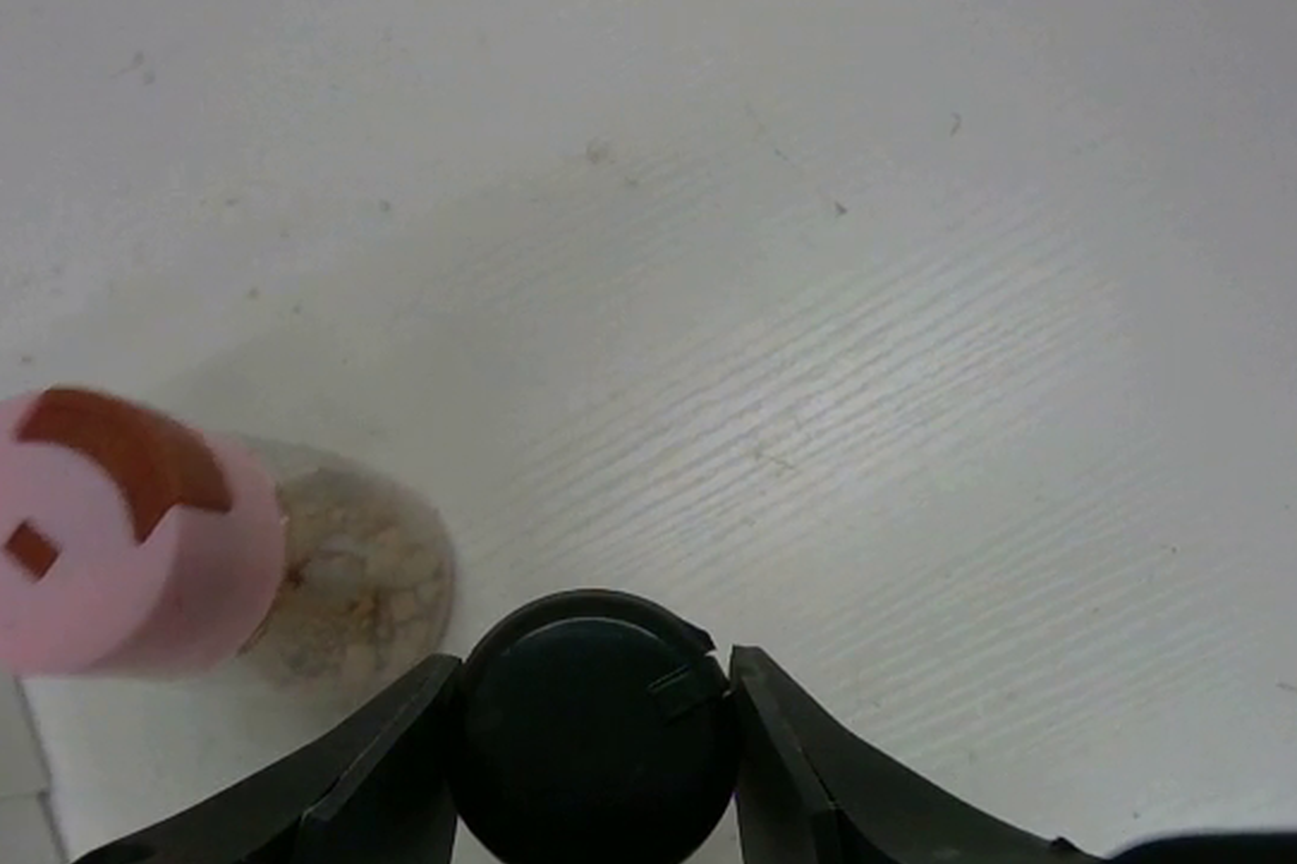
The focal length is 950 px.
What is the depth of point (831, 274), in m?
0.242
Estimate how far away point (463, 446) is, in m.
0.251
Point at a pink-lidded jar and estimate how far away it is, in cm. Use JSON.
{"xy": [106, 537], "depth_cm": 14.4}
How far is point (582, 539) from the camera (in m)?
0.243
